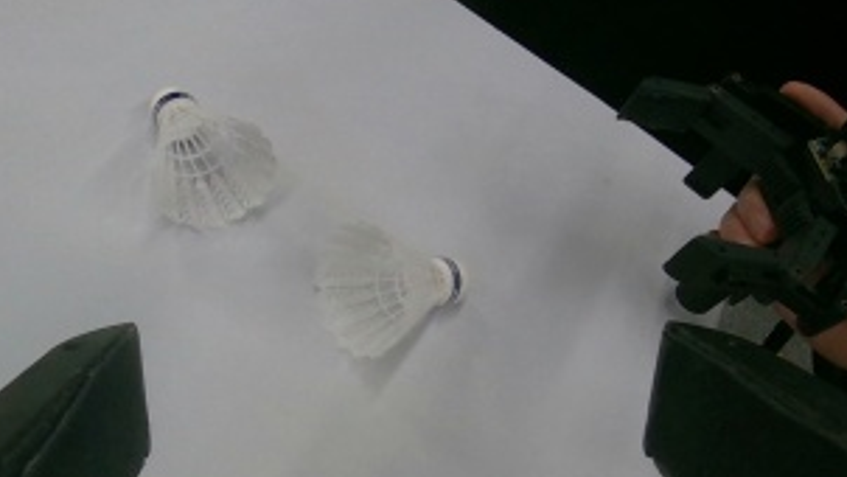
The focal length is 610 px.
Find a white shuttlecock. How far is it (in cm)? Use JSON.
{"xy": [382, 281], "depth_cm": 32.6}
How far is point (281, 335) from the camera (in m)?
0.30
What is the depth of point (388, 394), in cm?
30.1
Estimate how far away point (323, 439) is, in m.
0.28
